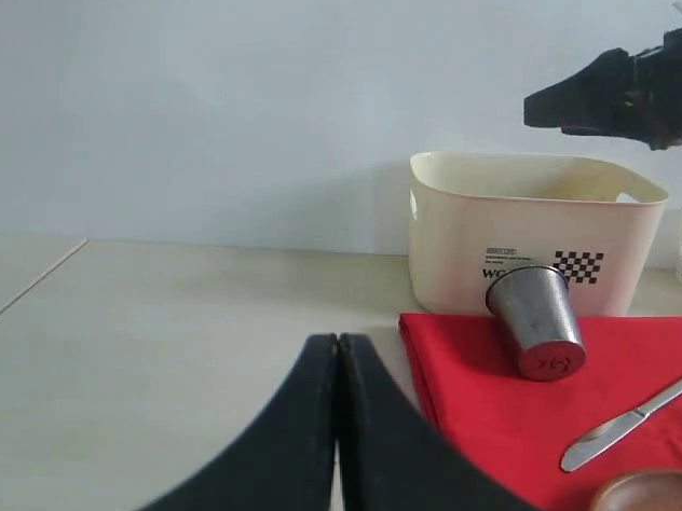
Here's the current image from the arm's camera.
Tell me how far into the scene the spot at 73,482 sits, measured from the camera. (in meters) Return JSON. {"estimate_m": 0.371}
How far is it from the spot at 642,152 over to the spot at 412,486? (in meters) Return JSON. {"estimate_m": 0.698}
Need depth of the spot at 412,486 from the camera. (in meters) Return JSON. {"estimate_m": 0.065}
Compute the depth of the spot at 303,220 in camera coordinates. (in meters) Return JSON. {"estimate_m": 0.704}
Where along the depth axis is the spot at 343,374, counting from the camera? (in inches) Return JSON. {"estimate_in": 3.9}
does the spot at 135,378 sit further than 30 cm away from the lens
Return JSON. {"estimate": true}
